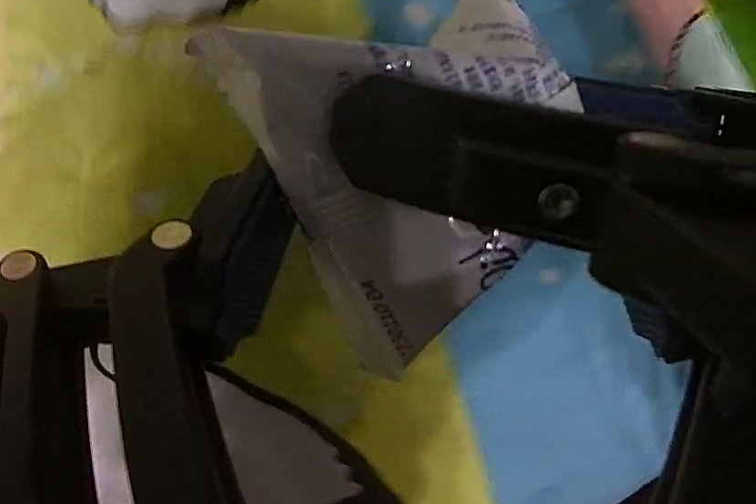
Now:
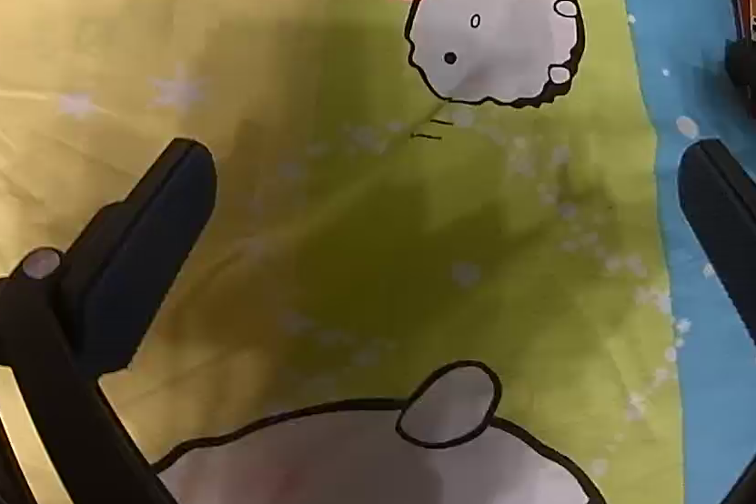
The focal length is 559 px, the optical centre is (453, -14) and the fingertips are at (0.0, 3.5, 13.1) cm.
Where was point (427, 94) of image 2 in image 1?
[107, 24]
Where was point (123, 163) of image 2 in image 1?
out of view
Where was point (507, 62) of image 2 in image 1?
out of view
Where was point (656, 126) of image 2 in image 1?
[376, 14]
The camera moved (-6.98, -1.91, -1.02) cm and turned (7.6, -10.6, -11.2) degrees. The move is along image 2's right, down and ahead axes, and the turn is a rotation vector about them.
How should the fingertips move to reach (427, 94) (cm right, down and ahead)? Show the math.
Match in image 1: (107, 24)
Lens distortion: too large to triangulate
Depth ~ 16.8 cm
Right of the camera = (x - centre x) * depth / focal length = (427 - 453) * 16.8 / 559 = -0.8 cm
Down from the camera = (y - centre y) * depth / focal length = (94 - (-14)) * 16.8 / 559 = 3.2 cm
Offset = (right, down, depth) - fingertips = (-0.8, 3.2, 16.8) - (0.0, 3.5, 13.1) = (-0.8, -0.3, 3.7) cm
Would the fingertips close on that exact spot? no
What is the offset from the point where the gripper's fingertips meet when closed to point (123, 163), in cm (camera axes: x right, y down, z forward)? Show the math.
Match in image 1: out of view, so can't triangulate
Depth ~ 12.4 cm
Right of the camera ~ -8.8 cm
Down from the camera ~ 4.7 cm
Offset = (right, down, depth) - fingertips = (-8.8, 4.7, 12.4) - (0.0, 3.5, 13.1) = (-8.8, 1.2, -0.7) cm
Would the fingertips close on that exact spot? no
